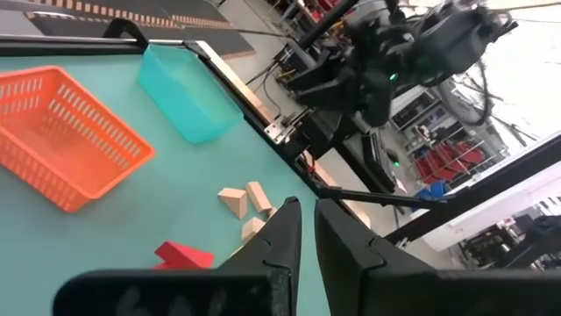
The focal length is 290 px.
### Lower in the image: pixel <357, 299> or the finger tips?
pixel <357, 299>

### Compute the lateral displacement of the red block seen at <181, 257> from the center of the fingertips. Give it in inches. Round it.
left by 5

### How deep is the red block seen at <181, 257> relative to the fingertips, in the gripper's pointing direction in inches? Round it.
6

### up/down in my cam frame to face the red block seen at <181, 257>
down

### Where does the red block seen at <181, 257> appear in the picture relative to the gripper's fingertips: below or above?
below

